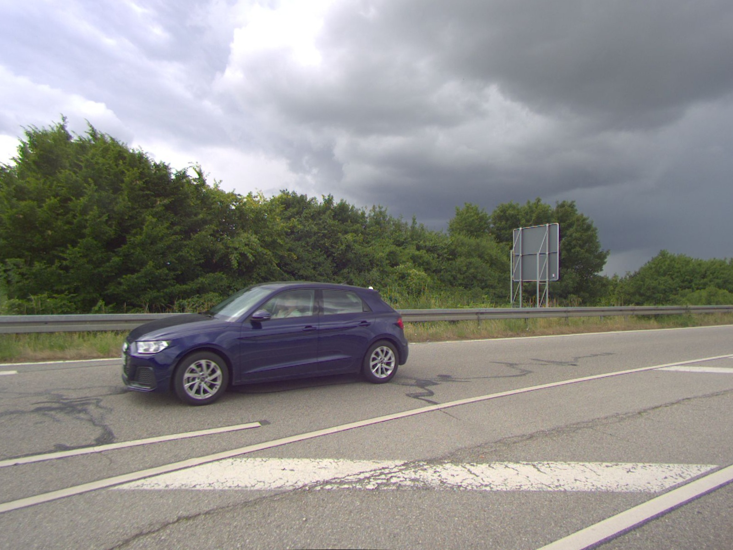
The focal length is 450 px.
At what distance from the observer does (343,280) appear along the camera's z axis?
71.5 ft

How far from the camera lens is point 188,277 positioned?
52.4 feet

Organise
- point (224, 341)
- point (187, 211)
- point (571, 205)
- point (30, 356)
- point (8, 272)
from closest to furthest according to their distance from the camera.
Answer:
point (224, 341)
point (30, 356)
point (8, 272)
point (187, 211)
point (571, 205)

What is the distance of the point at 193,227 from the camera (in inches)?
702

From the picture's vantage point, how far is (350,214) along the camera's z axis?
27.2 metres

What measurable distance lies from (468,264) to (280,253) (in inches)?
469

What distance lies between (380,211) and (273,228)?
1272 cm

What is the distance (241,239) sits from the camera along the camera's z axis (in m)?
16.9

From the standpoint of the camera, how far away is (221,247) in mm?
16435

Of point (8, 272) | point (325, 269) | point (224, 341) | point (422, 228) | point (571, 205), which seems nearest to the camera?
point (224, 341)

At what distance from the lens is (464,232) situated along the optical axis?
33495 mm

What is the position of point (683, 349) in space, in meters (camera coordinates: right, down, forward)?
(7.18, 1.62, 10.67)

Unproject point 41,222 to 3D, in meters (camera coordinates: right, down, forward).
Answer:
(-9.64, -1.49, 12.84)

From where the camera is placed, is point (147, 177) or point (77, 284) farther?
point (147, 177)

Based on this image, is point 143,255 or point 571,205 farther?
point 571,205

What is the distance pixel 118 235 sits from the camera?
48.9 feet

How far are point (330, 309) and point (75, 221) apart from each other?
36.0ft

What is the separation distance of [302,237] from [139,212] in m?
9.16

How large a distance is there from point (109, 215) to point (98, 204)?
0.44m

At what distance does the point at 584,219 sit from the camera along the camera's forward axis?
34204mm

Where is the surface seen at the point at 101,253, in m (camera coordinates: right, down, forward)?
(-7.99, -0.63, 13.17)

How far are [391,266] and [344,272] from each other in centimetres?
277

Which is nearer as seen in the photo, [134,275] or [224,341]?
[224,341]
